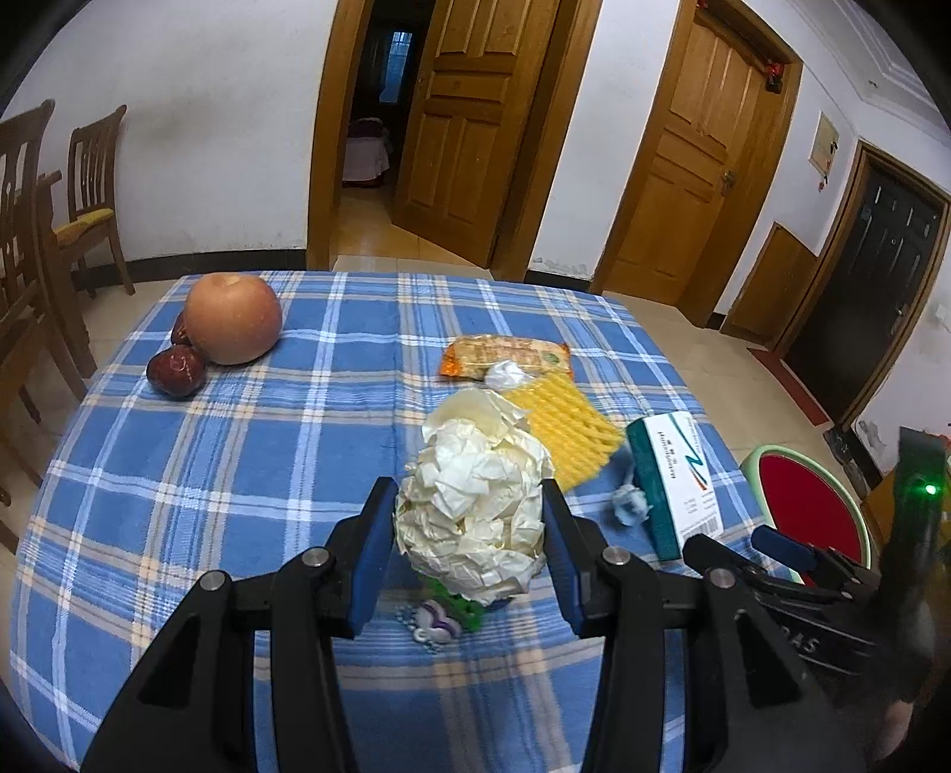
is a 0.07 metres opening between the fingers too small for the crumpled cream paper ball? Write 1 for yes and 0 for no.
0

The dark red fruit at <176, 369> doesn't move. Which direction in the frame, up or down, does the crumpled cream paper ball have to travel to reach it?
up

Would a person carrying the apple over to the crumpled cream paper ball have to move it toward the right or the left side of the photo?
right

